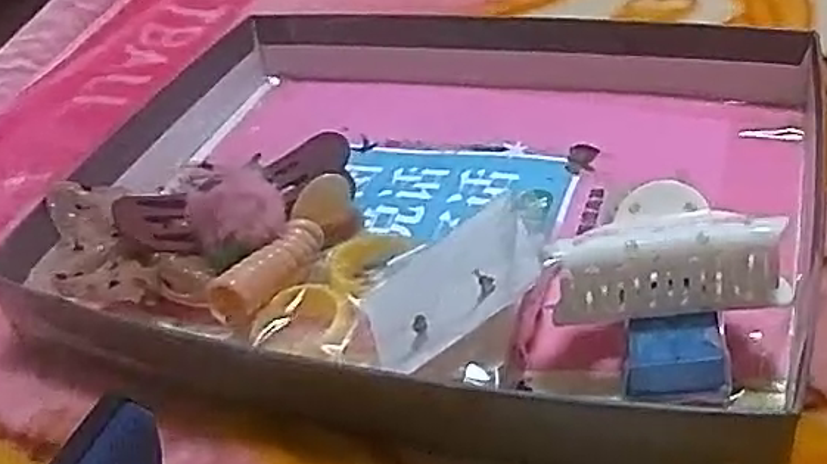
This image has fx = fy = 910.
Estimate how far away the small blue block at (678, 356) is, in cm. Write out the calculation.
Physical size: about 3.1 cm
Endpoints: (624, 356), (728, 356)
Size in the image = 728 - 624 = 104 px
Depth = focal length * physical size / size in the image = 910 * 3.1 / 104 = 27.1 cm
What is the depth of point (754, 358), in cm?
28.5
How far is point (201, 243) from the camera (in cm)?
32.8
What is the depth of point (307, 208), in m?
0.345
